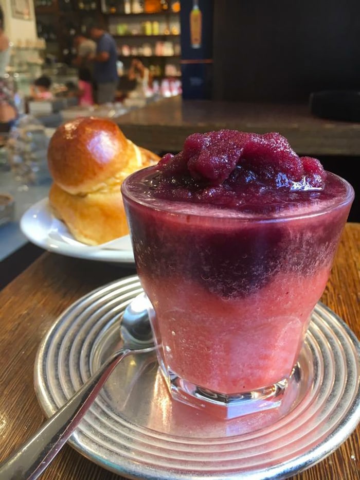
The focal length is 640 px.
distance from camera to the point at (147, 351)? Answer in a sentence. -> The range from the camera to the point at (147, 351) is 29.2 centimetres.
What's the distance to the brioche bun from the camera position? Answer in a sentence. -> From where the picture was taken, the brioche bun is about 42.9 centimetres away.
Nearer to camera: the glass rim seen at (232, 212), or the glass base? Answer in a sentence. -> Comparing the glass rim seen at (232, 212) with the glass base, the nearer to the camera is the glass rim.
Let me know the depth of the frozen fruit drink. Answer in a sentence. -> The camera's distance to the frozen fruit drink comes out to 22.9 centimetres.
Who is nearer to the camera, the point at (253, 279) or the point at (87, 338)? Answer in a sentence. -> In this photo, of the point at (253, 279) and the point at (87, 338), the one closer to the camera is the point at (253, 279).
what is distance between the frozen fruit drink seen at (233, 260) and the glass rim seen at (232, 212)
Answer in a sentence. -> The distance from the frozen fruit drink seen at (233, 260) to the glass rim seen at (232, 212) is 1.8 centimetres.
